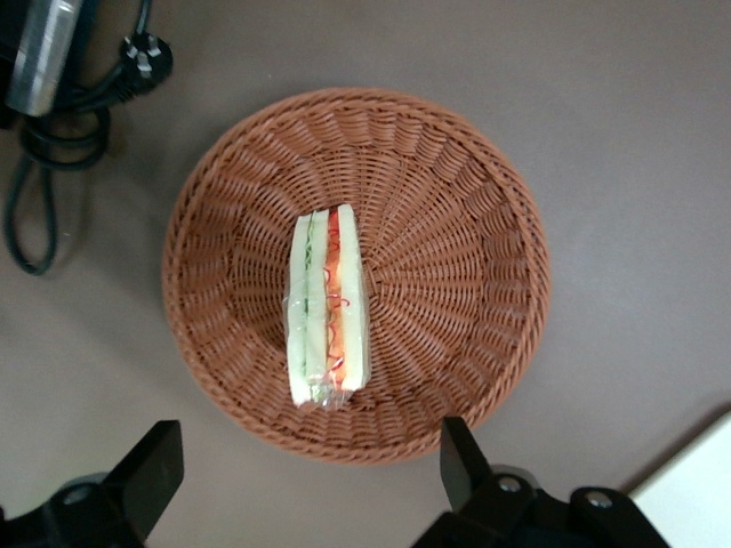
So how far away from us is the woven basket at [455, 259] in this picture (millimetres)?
Roughly 363 millimetres.

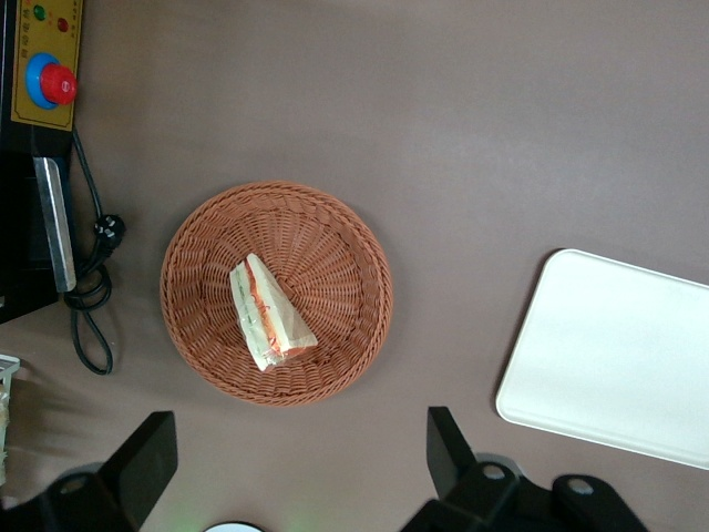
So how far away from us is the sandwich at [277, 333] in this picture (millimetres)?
Roughly 488 millimetres.

